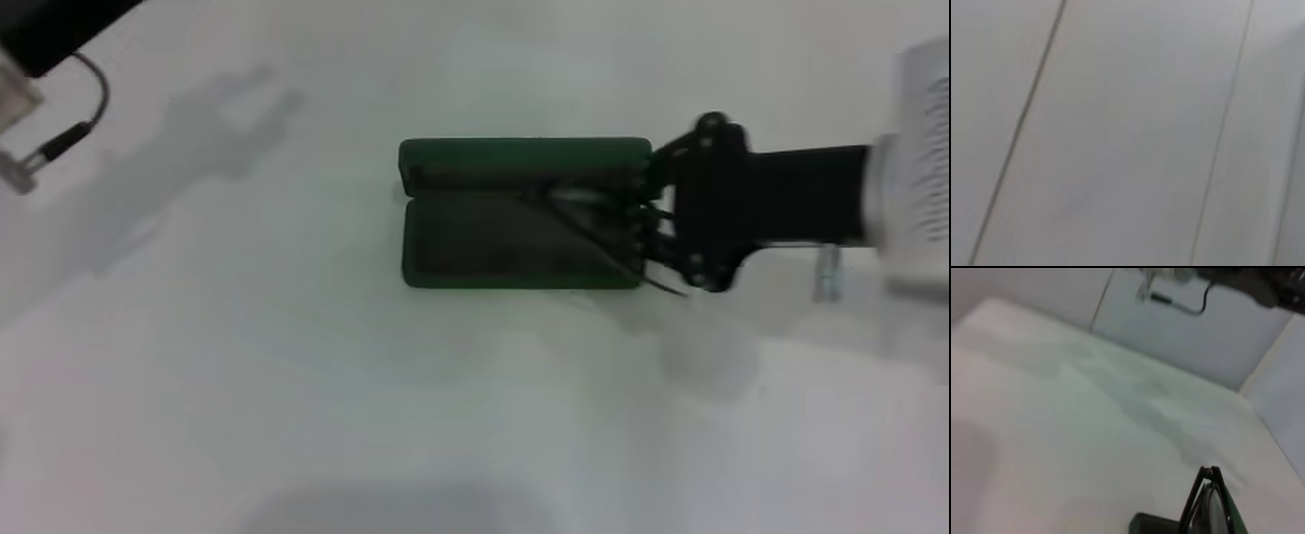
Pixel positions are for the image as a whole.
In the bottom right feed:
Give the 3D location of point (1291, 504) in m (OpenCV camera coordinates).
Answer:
(0.236, 0.152, 0.503)

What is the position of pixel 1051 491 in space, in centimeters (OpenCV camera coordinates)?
(-7.7, 8.6, 32.1)

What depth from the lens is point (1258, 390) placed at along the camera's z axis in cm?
71.4

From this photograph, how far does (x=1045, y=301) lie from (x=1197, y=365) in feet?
1.128

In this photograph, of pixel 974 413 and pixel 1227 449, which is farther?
pixel 1227 449

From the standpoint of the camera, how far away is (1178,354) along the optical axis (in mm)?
726

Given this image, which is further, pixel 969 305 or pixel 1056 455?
pixel 969 305

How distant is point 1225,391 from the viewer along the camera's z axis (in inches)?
30.36

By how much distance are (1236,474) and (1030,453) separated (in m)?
0.300

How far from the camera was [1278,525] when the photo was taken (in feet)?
1.430

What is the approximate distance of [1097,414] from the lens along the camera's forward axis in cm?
46.2

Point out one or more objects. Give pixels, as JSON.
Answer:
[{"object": "glasses", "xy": [1206, 504]}, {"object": "case", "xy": [1152, 525]}]

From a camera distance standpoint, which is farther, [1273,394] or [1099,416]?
[1273,394]

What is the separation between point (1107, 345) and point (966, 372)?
12.50 inches

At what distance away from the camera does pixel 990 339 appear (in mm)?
515

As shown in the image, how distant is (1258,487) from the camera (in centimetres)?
48.9

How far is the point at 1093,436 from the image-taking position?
422 millimetres

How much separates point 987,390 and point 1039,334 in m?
0.225
